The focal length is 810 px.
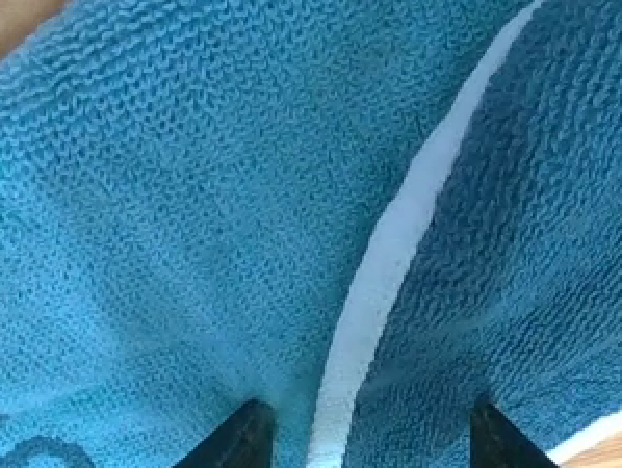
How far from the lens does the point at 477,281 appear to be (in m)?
0.127

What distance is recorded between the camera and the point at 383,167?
0.118m

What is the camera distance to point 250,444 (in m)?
0.122

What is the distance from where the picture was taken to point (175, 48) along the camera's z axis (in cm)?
10.2

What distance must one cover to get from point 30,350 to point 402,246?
6.2cm

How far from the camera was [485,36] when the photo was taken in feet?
0.353

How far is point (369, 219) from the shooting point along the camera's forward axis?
12.4cm

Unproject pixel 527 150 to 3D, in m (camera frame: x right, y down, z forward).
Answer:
(0.030, -0.011, 0.112)

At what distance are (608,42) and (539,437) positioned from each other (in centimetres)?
8.1

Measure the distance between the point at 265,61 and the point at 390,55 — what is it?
1.6cm

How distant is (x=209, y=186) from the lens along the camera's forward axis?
0.116 metres

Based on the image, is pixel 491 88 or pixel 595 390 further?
pixel 595 390

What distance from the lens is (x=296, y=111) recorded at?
110mm

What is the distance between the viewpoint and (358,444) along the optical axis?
0.150 metres

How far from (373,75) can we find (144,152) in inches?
1.26

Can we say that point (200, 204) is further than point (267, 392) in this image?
No

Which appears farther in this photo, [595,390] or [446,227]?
[595,390]

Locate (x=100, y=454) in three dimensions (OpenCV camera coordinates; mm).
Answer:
(-39, 41, 152)

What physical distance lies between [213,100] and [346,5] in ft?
0.069

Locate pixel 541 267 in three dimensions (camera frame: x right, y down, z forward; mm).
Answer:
(36, 5, 126)

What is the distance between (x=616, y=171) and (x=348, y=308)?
47 mm
